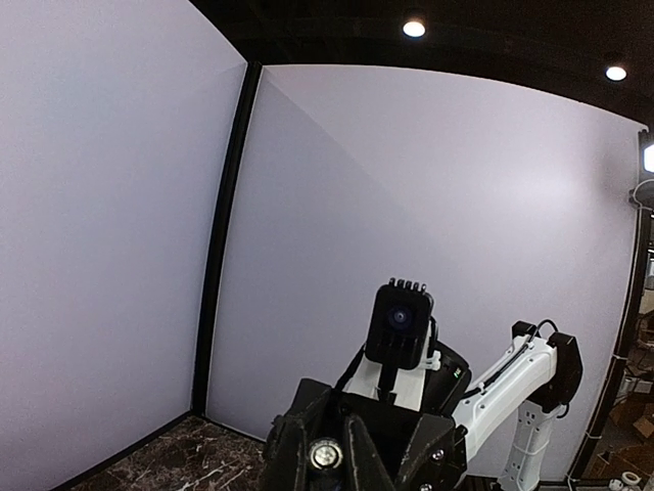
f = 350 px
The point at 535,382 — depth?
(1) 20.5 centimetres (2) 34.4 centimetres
(2) 34.4 centimetres
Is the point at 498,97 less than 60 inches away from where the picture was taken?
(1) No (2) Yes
(2) Yes
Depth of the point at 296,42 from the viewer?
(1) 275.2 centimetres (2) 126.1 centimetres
(1) 275.2 centimetres
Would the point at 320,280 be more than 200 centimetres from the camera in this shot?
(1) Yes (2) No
(2) No
